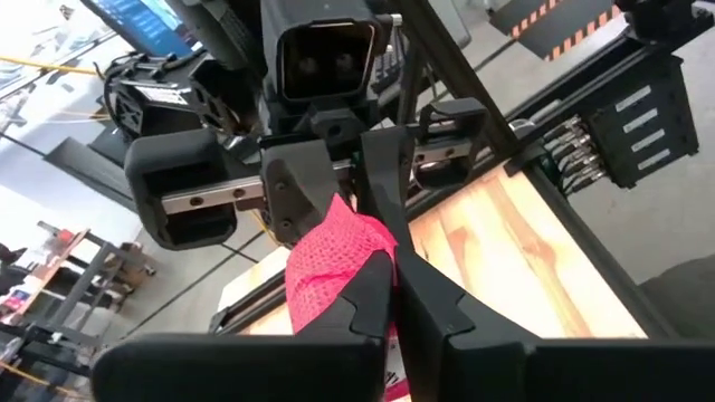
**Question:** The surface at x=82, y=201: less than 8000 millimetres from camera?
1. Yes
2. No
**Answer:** 1. Yes

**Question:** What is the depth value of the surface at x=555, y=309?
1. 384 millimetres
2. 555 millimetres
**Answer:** 1. 384 millimetres

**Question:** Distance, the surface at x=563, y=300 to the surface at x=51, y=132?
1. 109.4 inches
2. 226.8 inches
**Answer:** 2. 226.8 inches

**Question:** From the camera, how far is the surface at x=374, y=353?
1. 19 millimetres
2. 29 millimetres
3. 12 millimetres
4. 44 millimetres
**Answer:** 4. 44 millimetres

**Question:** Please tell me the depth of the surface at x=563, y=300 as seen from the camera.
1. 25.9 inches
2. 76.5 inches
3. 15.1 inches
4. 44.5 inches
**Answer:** 3. 15.1 inches

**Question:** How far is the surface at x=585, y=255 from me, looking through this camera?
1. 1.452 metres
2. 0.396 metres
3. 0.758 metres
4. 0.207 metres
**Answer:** 2. 0.396 metres

